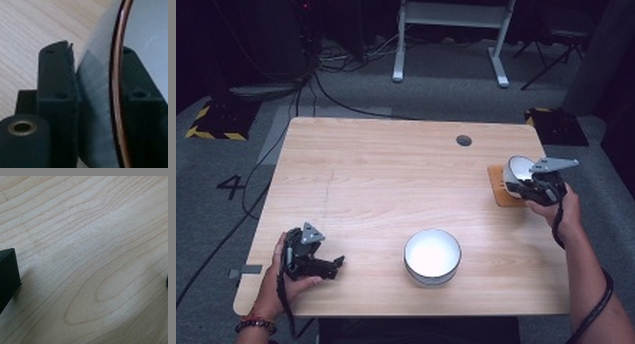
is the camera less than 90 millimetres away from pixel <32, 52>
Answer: Nope
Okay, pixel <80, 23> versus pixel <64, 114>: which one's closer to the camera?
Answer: pixel <64, 114>
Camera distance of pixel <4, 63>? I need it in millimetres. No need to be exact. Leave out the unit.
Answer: 206
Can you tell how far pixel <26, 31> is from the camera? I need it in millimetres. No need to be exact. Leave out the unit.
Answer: 219
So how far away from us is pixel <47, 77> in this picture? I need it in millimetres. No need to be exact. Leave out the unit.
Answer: 85
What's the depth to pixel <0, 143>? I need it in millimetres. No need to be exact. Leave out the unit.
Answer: 65
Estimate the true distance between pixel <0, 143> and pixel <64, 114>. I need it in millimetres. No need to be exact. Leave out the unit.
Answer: 17
